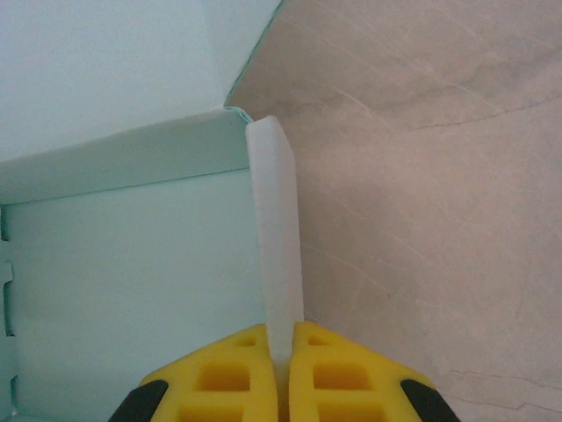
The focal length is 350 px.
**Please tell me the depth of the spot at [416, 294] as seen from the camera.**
Roughly 0.128 m.

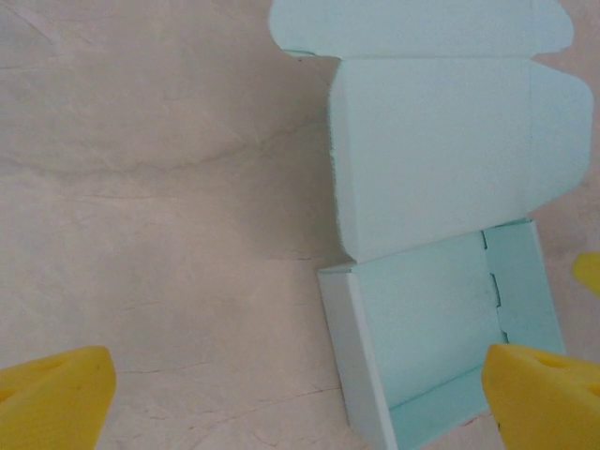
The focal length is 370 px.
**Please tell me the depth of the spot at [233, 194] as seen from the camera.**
Roughly 0.215 m.

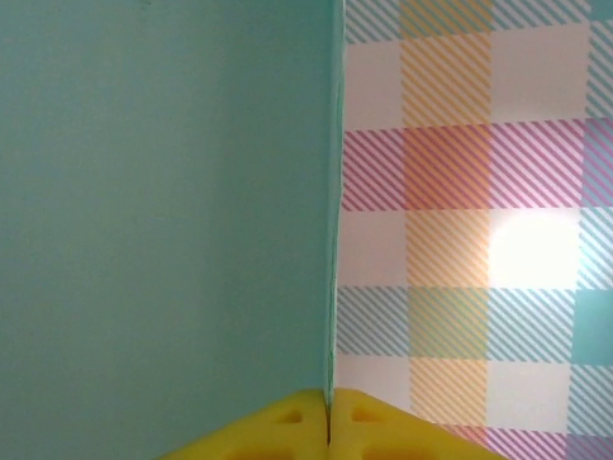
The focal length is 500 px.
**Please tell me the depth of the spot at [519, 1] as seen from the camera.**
Roughly 0.462 m.

